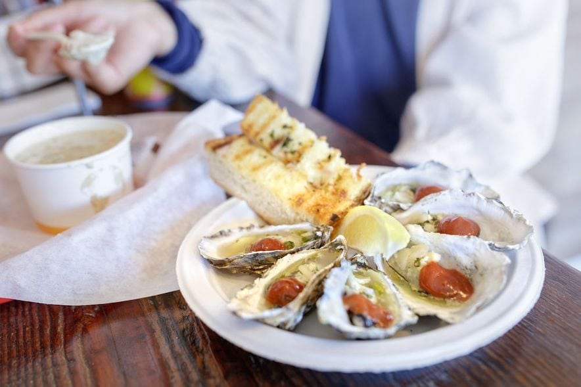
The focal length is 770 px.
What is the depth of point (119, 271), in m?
0.536
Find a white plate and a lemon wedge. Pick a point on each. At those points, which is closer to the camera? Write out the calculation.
White plate: at (326, 339), depth ≈ 42.4 cm
Lemon wedge: at (373, 232), depth ≈ 48.6 cm
Compare the depths: 42.4 < 48.6
Closer to the camera: white plate
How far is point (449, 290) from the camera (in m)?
0.458
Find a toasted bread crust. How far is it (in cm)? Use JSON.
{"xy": [284, 169], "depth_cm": 58.5}
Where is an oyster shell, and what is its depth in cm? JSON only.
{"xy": [473, 209], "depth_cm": 51.3}
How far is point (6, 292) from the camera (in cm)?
50.4
